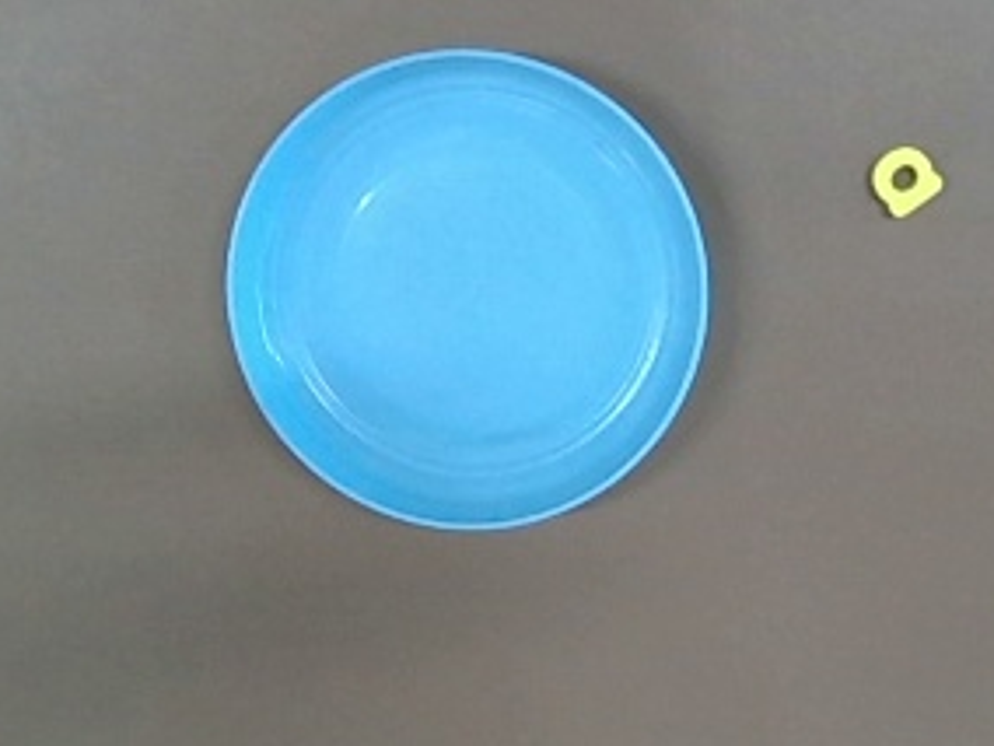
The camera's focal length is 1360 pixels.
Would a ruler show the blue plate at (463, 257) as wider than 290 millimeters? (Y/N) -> N
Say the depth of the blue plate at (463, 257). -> ~22 inches
